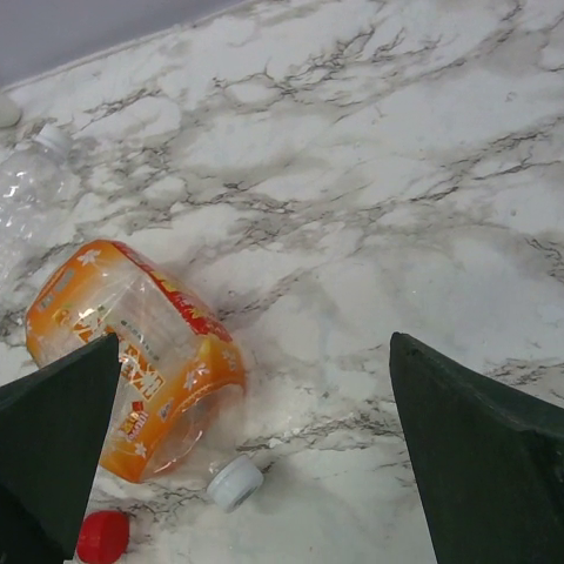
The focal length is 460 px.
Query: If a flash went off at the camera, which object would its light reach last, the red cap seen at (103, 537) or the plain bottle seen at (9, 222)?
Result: The plain bottle.
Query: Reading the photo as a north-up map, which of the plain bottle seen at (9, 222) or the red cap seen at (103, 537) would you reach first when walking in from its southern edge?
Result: The red cap.
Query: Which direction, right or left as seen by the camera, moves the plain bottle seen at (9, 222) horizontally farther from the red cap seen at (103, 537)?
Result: Left.
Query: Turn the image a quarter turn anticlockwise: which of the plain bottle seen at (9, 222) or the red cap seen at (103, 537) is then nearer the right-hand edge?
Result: The red cap.
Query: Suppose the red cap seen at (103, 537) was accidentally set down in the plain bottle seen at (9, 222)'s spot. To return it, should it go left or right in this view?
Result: Right.
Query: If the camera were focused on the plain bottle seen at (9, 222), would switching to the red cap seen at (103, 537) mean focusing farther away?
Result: No.
